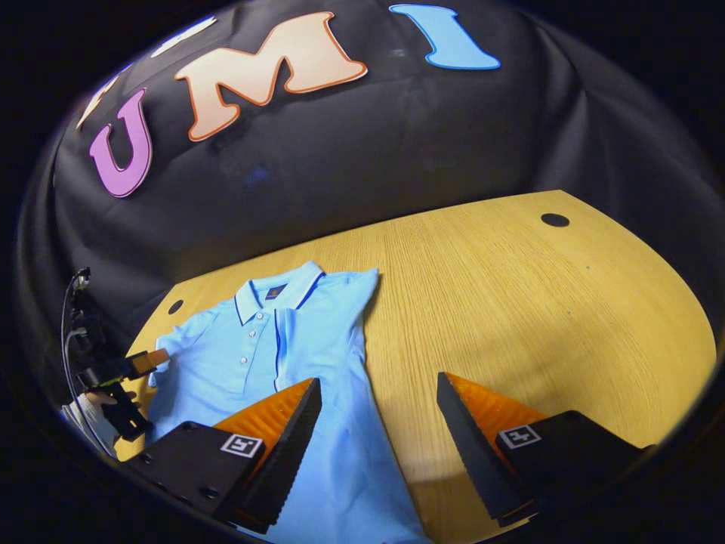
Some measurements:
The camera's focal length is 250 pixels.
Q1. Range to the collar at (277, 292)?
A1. 38.3 cm.

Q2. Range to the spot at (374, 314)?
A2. 28.2 cm.

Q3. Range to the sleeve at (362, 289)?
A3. 30.7 cm.

